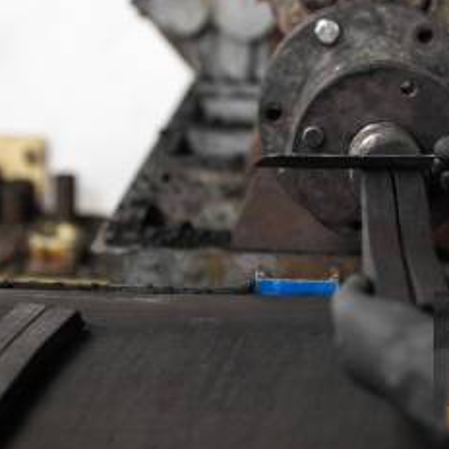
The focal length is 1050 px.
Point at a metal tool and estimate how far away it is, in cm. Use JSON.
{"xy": [353, 161], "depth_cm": 94.7}
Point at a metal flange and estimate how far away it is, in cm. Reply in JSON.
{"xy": [362, 93], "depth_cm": 100.8}
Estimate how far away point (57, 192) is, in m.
2.20
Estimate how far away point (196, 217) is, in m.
1.32
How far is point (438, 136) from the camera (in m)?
1.02
